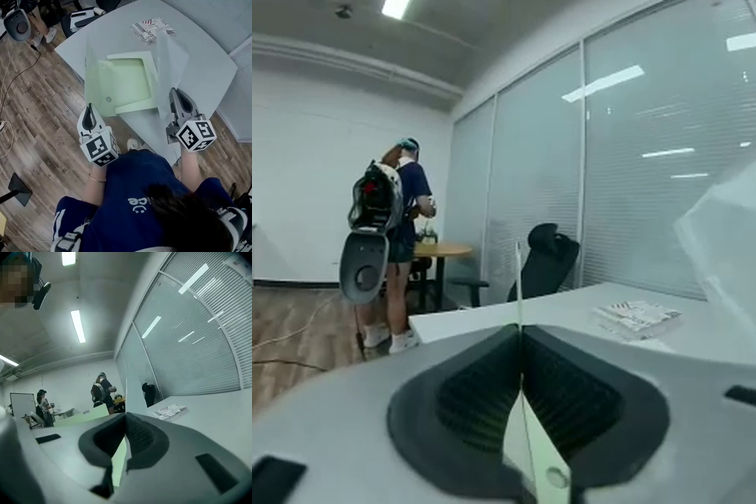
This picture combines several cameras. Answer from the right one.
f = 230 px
how about the packet near (634, 318), is it farther than 100 cm from the camera
(yes/no)

no

Determine whether the chair near (546, 260) is located at a distance greater than 100 cm from the camera. (yes/no)

yes

At what distance from the camera does the surface at (332, 76) appear?

199.8 cm

how much further is the surface at (601, 6) than the surface at (689, 29) from the cam

35.7 cm

